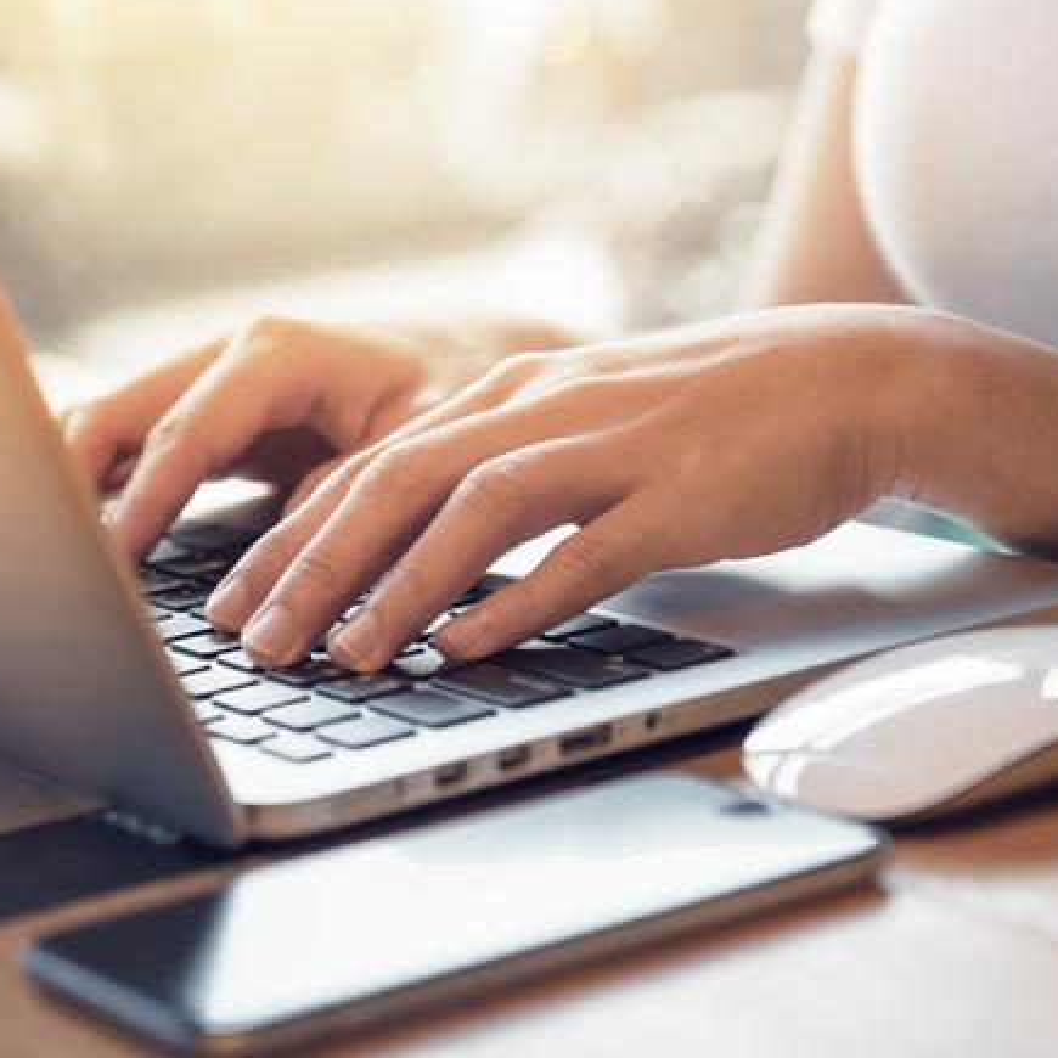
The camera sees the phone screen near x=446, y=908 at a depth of 20.6 in.
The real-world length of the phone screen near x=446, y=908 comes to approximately 4.9 in.
